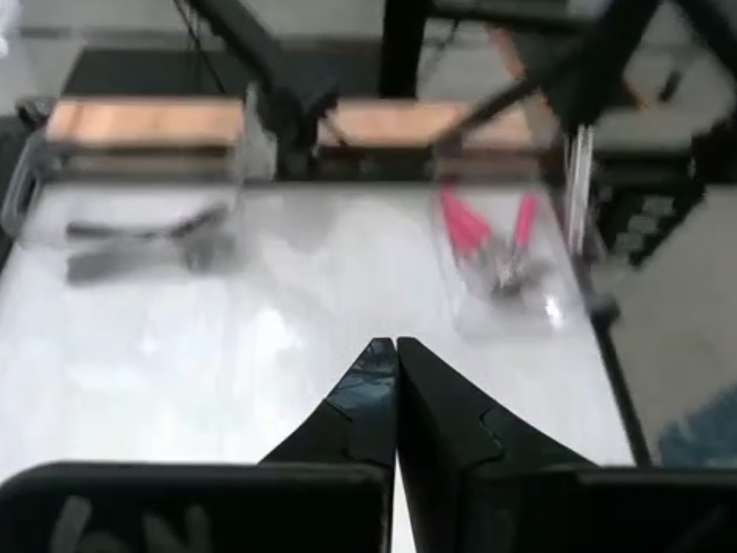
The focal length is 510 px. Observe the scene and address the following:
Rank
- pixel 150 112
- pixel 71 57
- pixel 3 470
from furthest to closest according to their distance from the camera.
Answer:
pixel 71 57, pixel 150 112, pixel 3 470

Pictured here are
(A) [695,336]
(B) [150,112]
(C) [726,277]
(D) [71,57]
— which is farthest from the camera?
(D) [71,57]

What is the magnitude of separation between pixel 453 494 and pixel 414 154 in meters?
0.699

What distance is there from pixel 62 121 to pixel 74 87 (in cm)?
161.1

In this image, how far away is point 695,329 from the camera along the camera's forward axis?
5.380 feet

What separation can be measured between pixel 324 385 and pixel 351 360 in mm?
42

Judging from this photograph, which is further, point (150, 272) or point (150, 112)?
point (150, 112)

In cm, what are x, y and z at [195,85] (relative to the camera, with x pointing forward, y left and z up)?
(210.9, 72.9, 80.4)

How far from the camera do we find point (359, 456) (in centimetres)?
6.0

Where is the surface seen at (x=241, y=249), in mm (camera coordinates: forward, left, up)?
(646, 164, 35)

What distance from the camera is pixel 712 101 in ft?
7.667

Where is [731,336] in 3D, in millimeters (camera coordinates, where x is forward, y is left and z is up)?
(1631, -1132, -189)

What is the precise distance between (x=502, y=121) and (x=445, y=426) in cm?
74.5

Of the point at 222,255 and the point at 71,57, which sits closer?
the point at 222,255

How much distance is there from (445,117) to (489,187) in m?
0.154

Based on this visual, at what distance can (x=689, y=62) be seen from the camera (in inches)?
98.20

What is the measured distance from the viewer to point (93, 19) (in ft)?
7.847

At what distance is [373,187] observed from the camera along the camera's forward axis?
0.723 m

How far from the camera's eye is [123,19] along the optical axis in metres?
2.406

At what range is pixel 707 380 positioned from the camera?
5.043 ft

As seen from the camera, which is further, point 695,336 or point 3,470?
point 695,336

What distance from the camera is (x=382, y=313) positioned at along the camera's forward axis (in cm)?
60.7

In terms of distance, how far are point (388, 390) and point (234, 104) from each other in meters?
0.811
